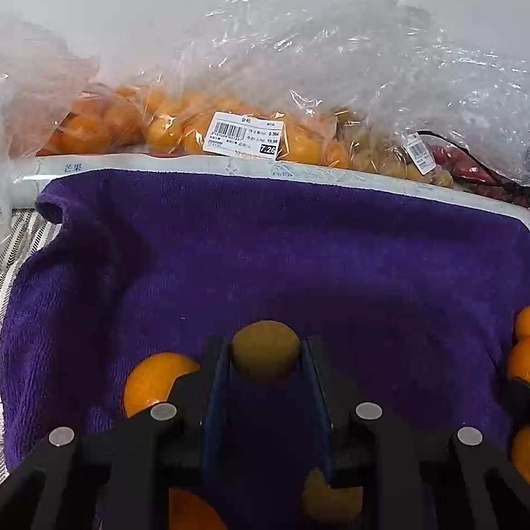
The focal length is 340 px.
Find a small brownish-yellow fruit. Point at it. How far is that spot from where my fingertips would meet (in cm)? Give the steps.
Where the fingertips would meet: at (263, 349), depth ≈ 13.1 cm
Small brownish-yellow fruit: at (265, 351), depth ≈ 11.3 cm
Ahead = object depth - fingertip depth = 11.3 - 13.1 = -1.8 cm
Right of the fingertips ≈ 0.1 cm
Down from the fingertips ≈ -0.4 cm
Distance = √(ahead² + right² + down²) = √((-1.8)² + 0.1² + (-0.4)²) = 1.8 cm
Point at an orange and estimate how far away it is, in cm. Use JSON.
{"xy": [151, 380], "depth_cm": 10.5}
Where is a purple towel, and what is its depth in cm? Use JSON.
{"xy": [297, 254], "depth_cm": 19.5}
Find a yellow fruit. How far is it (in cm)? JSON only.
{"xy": [333, 496], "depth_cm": 9.2}
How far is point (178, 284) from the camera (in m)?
0.168
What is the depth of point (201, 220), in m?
0.183
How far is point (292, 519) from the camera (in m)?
0.101
